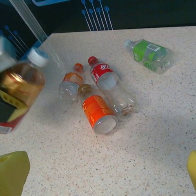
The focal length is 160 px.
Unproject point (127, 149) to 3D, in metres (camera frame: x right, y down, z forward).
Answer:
(0.062, 0.110, 0.334)

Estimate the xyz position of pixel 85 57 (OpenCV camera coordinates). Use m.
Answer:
(-0.045, -0.154, 0.605)

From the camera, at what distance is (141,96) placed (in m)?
0.405

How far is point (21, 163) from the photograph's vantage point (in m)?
0.088

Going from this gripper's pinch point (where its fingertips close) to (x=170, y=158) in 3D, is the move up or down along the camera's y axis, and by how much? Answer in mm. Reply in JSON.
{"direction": "down", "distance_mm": 79}

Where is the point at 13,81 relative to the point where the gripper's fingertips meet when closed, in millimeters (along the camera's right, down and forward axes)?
(-142, -63, 171)

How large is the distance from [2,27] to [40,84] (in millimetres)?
619

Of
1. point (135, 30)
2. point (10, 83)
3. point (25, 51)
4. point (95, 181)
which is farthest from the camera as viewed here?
point (25, 51)

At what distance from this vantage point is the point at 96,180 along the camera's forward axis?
0.317 metres

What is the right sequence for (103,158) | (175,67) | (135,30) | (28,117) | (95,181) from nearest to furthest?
1. (95,181)
2. (103,158)
3. (175,67)
4. (28,117)
5. (135,30)

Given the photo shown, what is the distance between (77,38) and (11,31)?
12.59 inches

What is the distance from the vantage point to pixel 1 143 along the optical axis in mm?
478

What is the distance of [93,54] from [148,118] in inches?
13.60

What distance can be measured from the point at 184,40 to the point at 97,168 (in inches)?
17.28

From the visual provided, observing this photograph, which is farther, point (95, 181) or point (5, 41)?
point (95, 181)

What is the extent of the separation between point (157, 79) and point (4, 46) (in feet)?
1.141

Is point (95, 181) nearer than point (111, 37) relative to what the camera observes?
Yes

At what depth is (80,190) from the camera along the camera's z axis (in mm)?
317

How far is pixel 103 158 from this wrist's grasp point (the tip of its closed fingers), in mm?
265

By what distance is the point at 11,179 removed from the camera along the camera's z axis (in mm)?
80

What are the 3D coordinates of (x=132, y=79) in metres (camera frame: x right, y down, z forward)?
(0.098, -0.054, 0.453)

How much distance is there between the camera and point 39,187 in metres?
0.351

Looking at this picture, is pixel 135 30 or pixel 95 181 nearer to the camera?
pixel 95 181

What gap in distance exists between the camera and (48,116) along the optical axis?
0.478 m

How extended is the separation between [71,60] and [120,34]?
21.6 centimetres

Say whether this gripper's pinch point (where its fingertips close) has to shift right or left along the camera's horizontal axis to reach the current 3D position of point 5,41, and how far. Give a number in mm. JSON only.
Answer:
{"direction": "left", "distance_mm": 140}

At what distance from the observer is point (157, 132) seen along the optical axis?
334 millimetres
